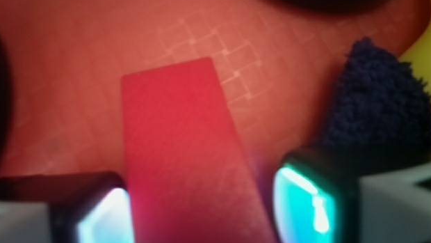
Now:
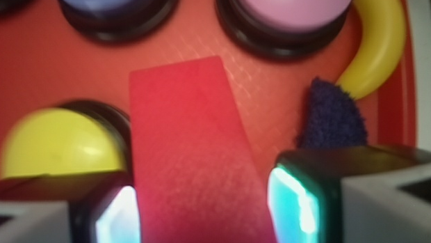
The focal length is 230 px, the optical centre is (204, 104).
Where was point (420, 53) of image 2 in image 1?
out of view
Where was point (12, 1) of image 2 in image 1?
out of view
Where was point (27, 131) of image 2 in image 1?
out of view
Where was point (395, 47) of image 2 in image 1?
out of view
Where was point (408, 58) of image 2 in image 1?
out of view
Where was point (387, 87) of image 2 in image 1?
out of view
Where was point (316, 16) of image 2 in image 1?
out of view
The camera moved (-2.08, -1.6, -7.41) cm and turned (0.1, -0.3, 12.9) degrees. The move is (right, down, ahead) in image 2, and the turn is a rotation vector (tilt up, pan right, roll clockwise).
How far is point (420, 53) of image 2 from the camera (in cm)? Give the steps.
In image 1: out of view, so can't triangulate
Depth by eye ~ 15.7 cm
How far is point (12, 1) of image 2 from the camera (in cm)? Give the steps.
In image 1: out of view, so can't triangulate
Depth by eye ~ 15.7 cm
